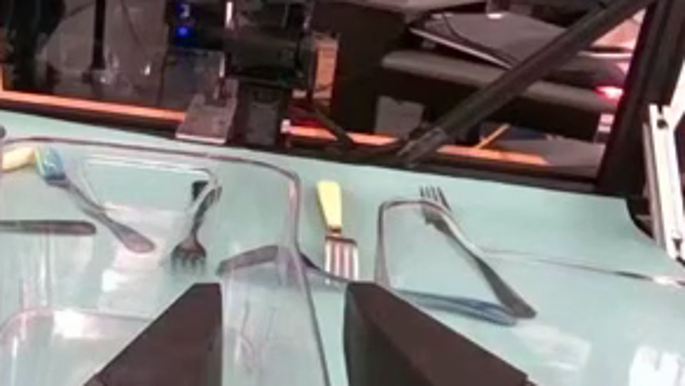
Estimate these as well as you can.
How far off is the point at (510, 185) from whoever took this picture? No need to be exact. Somewhere near 32 in.
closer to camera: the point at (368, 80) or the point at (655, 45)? The point at (655, 45), I think.
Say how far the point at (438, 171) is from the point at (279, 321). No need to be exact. Just about 14 in.
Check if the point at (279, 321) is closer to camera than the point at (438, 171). Yes.
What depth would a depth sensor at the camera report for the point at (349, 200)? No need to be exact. I'd estimate 28 in.
